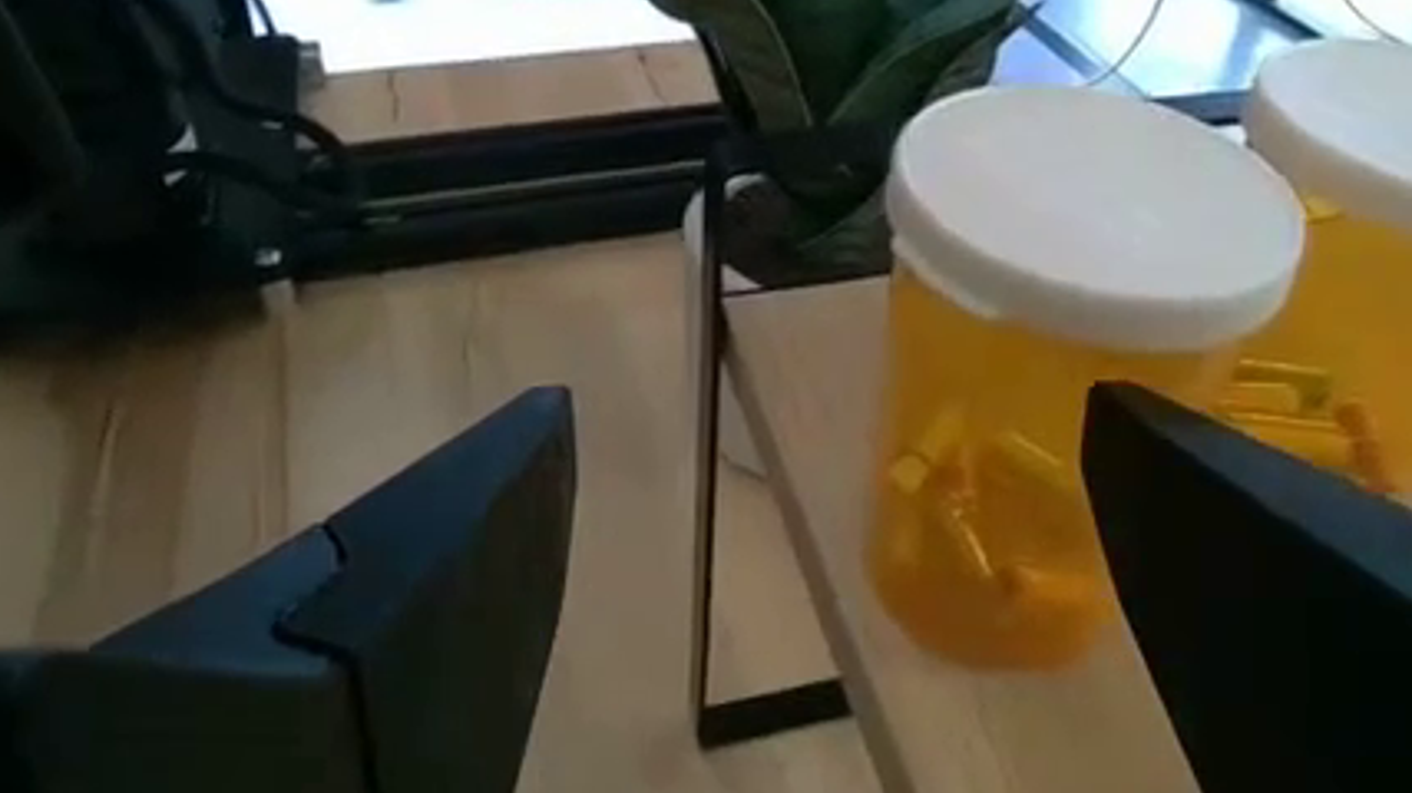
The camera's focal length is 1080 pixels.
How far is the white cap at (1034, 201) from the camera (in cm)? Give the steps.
Actual size ≈ 4.4 cm
Edge pixels: (895, 166), (1293, 266)
Size in pixels = √((1293 - 895)² + (266 - 166)²) = 410 px
Depth = focal length · actual size / size in pixels = 1080 · 4.4 / 410 = 11.6 cm
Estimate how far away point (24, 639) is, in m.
0.296
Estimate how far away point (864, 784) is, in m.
0.275
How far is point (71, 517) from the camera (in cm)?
33.1
